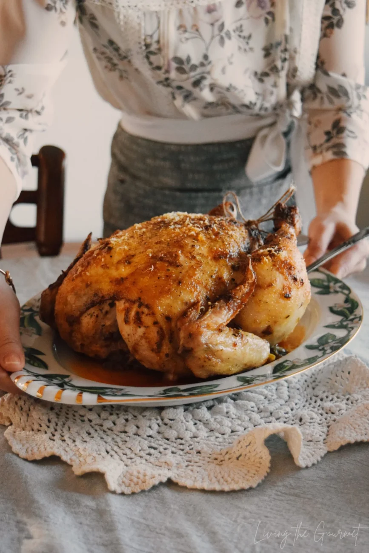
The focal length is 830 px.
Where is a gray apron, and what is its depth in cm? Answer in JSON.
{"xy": [181, 179], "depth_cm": 131.2}
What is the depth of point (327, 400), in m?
0.894
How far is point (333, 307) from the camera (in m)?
1.009
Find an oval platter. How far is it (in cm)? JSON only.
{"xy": [72, 388], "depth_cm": 84.7}
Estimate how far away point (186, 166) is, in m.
1.294
